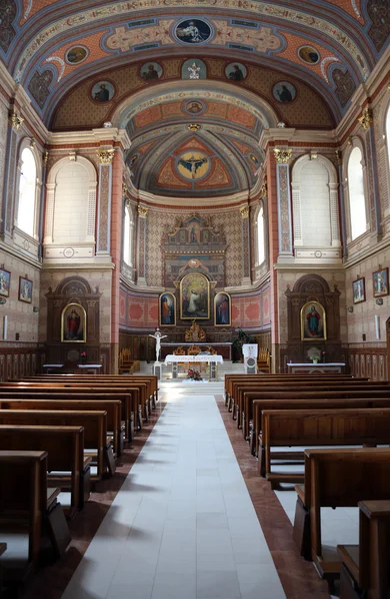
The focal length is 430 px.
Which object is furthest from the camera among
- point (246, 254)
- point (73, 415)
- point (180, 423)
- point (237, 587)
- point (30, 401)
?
point (246, 254)

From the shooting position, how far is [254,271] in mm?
27234

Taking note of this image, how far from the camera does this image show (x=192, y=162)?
95.0ft

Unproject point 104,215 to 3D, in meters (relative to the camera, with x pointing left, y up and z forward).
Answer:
(4.27, 3.99, 20.39)

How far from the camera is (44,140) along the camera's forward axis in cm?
2039

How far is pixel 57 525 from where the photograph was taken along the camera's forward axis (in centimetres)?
357

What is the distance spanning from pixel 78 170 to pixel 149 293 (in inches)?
371

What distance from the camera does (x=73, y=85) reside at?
20578 millimetres

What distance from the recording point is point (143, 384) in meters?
9.80

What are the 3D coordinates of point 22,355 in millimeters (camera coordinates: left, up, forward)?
(6937, -2272, 17359)

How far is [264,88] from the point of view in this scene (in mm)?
21031

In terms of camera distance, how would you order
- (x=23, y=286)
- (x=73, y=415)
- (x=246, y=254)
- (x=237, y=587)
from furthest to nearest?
(x=246, y=254) → (x=23, y=286) → (x=73, y=415) → (x=237, y=587)

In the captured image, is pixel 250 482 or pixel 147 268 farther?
pixel 147 268

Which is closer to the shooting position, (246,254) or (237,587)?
(237,587)

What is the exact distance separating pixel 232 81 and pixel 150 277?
12.6 meters

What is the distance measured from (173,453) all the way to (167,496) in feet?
6.69

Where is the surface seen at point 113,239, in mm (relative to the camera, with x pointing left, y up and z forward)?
(3853, 2860, 20406)

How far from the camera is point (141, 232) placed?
91.7 ft

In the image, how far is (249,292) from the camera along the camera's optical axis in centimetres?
2716

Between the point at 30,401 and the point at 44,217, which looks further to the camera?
the point at 44,217

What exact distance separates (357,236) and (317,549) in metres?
17.3

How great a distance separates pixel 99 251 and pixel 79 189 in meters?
3.32

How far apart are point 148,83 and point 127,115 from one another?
5.93ft
